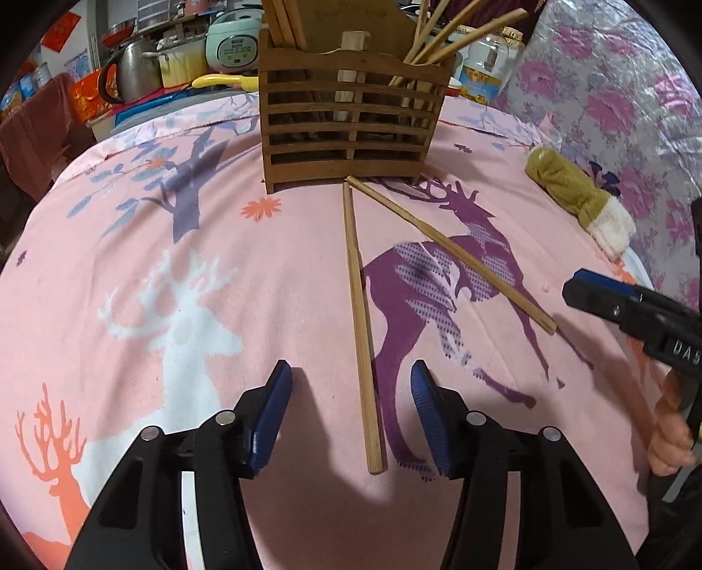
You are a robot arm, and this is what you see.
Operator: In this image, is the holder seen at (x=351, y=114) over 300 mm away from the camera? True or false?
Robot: false
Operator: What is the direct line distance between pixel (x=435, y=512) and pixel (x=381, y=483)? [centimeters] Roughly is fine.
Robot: Straight line: 3 cm.
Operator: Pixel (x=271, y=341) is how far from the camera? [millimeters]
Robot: 130 mm from the camera.
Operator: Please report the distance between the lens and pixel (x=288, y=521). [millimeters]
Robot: Around 84 mm.
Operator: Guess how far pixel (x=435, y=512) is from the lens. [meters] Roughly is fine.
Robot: Depth: 0.09 m.
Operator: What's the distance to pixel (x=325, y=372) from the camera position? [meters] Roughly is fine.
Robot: Approximately 0.13 m.
